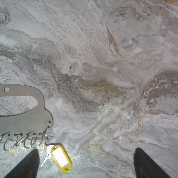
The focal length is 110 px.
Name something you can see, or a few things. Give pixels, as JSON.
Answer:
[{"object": "white label window", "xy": [61, 157]}]

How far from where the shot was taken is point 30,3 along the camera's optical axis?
19.7 centimetres

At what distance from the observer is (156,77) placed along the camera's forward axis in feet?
0.707

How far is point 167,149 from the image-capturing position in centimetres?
21.4

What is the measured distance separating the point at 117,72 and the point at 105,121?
8.7 centimetres

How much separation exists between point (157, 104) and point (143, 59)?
83mm

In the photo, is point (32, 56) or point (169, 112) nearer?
point (32, 56)

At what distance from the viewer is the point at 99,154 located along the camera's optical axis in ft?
0.660

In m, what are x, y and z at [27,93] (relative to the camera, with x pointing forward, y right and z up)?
(0.192, -0.106, -0.008)

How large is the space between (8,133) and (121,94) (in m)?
0.206

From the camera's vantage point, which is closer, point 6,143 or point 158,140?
point 6,143

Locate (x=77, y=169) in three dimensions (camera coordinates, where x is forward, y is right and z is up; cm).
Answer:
(19.7, -2.0, -13.3)

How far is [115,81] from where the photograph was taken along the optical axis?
208mm

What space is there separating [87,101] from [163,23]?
0.199m

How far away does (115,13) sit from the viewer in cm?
21.1

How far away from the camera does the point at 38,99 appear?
0.633 feet

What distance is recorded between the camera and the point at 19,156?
0.188 m
